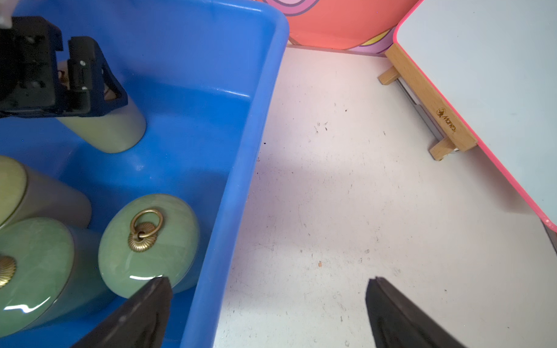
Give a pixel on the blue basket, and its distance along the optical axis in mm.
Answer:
(240, 168), 162 mm

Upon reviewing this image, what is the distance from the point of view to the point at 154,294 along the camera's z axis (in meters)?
0.082

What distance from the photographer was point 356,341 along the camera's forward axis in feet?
0.739

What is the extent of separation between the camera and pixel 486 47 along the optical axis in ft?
0.896

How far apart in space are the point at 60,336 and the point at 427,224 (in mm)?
445

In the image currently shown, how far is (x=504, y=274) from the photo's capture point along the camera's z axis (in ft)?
0.884

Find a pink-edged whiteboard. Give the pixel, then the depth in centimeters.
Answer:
(496, 86), 26.8 centimeters

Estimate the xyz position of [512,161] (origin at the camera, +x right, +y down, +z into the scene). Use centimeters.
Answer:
(28.8, -1.5, 26.0)

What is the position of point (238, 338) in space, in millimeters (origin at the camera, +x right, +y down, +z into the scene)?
(-43, 163, 217)

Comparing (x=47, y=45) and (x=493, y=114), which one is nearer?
(x=47, y=45)

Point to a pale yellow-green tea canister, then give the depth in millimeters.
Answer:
(107, 130), 253 millimeters

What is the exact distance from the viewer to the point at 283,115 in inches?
13.67

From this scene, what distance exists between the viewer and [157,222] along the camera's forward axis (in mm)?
169

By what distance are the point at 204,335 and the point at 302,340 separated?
0.147 metres

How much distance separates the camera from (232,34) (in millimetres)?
279

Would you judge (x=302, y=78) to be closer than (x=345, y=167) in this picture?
No

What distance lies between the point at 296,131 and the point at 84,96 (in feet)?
0.841

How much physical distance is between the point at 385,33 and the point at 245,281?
0.510 meters

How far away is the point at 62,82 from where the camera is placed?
180 mm
